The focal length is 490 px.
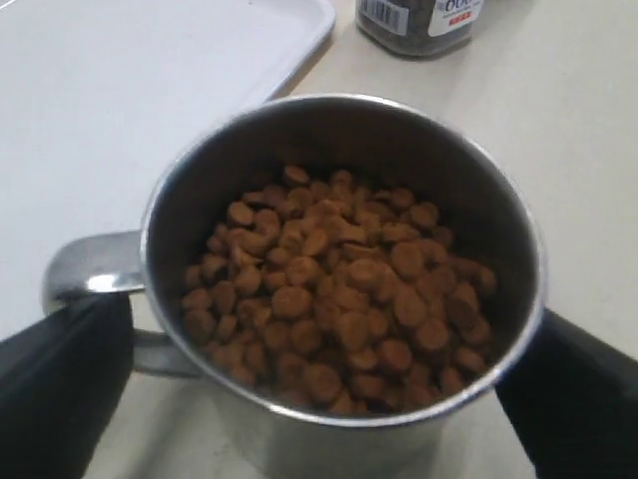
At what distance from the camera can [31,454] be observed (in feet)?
0.231

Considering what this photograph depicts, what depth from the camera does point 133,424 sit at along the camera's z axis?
0.151 metres

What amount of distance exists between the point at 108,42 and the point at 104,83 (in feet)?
0.120

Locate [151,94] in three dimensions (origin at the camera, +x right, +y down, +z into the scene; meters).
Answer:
(-0.083, -0.061, 0.245)

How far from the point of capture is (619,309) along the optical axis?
0.180 metres

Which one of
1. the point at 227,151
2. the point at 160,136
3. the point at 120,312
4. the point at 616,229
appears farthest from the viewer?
the point at 160,136

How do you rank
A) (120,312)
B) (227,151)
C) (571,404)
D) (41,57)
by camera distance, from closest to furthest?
(571,404), (120,312), (227,151), (41,57)

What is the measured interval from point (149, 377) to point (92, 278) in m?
0.071

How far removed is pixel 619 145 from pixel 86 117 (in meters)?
0.250

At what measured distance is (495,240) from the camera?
11.4 centimetres

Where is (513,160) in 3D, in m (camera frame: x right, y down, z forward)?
(0.089, -0.026, 0.225)

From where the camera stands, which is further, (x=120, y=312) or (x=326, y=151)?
(x=326, y=151)

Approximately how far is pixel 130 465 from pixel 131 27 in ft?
0.759

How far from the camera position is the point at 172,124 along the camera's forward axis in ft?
0.761

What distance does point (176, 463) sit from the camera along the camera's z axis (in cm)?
14.4

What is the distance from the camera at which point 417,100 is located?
250mm

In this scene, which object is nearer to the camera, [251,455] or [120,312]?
[120,312]

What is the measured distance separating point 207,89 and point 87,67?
6.6 cm

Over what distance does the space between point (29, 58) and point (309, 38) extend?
0.148m

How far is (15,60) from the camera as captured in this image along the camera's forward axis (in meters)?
0.260

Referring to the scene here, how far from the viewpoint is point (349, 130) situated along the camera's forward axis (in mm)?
129

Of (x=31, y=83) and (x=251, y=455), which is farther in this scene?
(x=31, y=83)

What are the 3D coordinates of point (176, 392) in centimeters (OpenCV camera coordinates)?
(-4.5, 5.6, 15.7)
